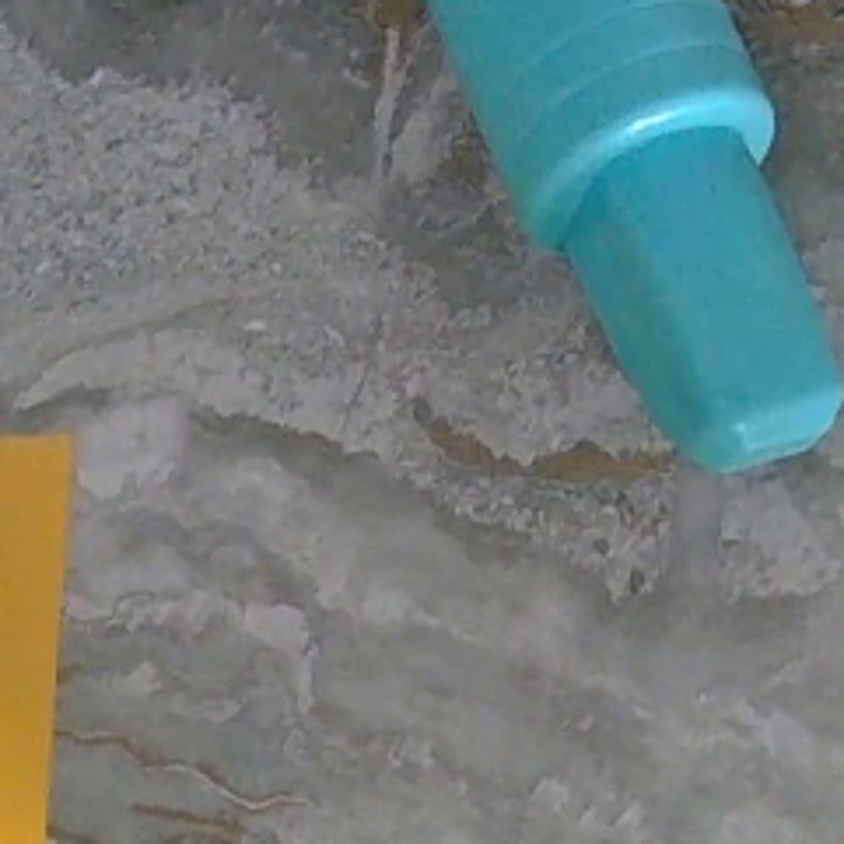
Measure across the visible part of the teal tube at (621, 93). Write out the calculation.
Real size ≈ 3.0 cm
Opposite edges: (495, 150), (741, 40)
Size in the image = √((741 - 495)² + (150 - 40)²) = 269 px
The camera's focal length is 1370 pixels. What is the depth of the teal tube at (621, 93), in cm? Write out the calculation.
Distance from the camera = focal length × real size / size in the image = 1370 × 3.0 / 269 = 15.3 cm
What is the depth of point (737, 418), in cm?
15.0
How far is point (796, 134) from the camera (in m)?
0.171
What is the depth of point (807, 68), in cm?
17.1
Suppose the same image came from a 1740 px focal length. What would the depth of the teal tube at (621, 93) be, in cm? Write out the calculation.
Distance from the camera = focal length × real size / size in the image = 1740 × 3.0 / 269 = 19.4 cm
